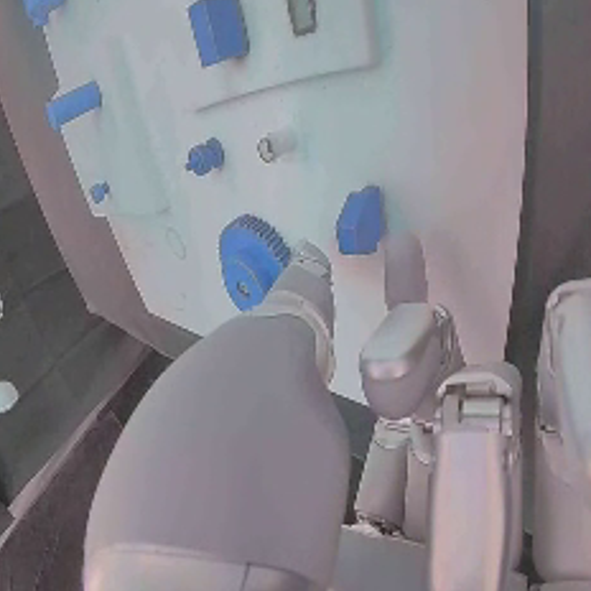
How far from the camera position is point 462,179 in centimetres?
11.3

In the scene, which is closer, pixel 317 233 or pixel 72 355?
pixel 317 233

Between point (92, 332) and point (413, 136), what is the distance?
4.493 feet

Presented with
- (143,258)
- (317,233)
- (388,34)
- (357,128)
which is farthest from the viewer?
(143,258)

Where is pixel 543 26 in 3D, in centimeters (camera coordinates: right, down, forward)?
(7.3, -6.9, 7.7)

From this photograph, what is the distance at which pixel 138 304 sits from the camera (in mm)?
423

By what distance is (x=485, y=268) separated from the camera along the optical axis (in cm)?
12.2

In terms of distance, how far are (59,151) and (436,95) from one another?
0.449 m

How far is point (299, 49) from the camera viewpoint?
4.80 inches

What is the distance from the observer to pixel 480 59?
91mm

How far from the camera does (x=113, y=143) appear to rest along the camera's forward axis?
23.9 cm

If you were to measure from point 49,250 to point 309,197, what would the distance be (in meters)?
1.159

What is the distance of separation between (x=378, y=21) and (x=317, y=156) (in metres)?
0.056

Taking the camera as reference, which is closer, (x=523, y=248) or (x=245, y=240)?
(x=523, y=248)

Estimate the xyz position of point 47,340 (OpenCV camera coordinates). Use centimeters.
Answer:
(-85.5, 10.0, 102.1)

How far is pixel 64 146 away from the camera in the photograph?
0.357m

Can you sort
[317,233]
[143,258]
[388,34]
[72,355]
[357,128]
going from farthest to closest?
[72,355] → [143,258] → [317,233] → [357,128] → [388,34]

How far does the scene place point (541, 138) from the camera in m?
0.093

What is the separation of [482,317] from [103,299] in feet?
1.889

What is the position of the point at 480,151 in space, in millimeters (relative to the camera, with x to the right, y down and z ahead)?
(62, -41, 104)

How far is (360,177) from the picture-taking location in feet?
0.465

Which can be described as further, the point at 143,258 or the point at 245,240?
the point at 143,258

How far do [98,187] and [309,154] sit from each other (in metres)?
0.215
